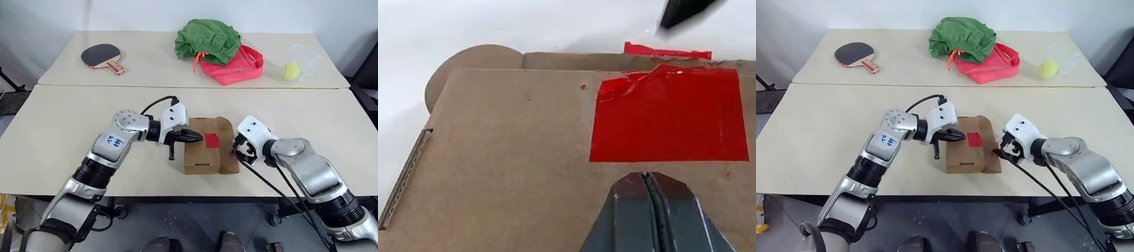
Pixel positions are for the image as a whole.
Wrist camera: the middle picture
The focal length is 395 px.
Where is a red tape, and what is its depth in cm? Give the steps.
Location: (669, 114)
Edge pixels: (595, 113), (741, 112)
Size in pixels = sqrt((741 - 595)^2 + (113 - 112)^2) = 146 px
Physical size: about 4.5 cm
Depth = focal length * physical size / size in pixels = 395 * 4.5 / 146 = 12.2 cm
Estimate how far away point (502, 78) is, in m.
0.137
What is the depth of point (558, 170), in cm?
11.2
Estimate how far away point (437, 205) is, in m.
0.109
